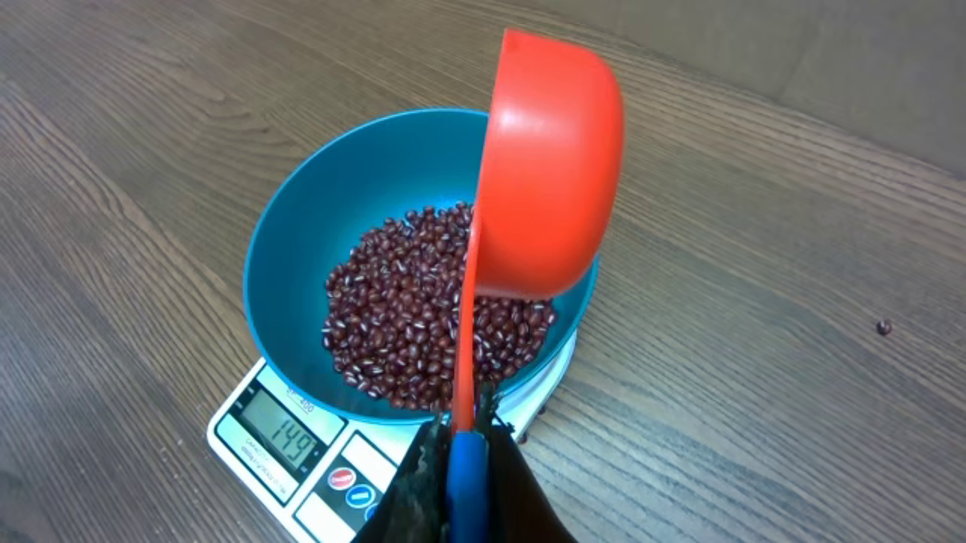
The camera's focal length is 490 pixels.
[INFO] the scale at column 317, row 460 L-R distance from jaws: 9 cm left
[INFO] the blue bowl at column 397, row 166 L/R: Left
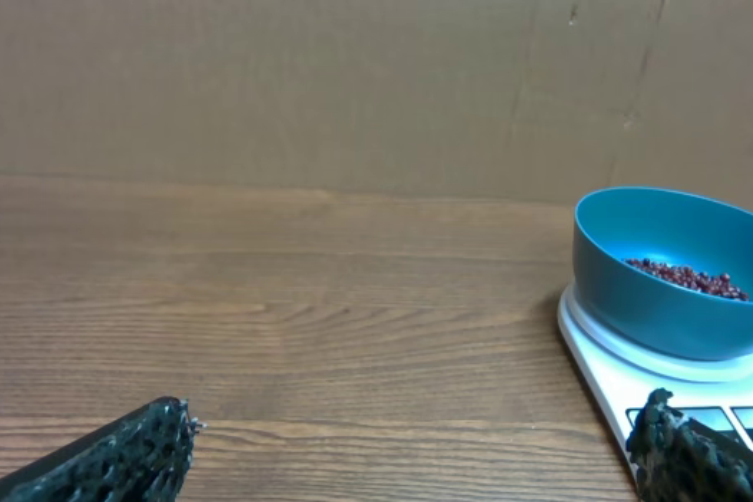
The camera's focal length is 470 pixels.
[INFO] the white scale at column 743, row 395 L-R distance from jaws: 22 cm right
[INFO] the blue bowl at column 677, row 228 L/R: Right
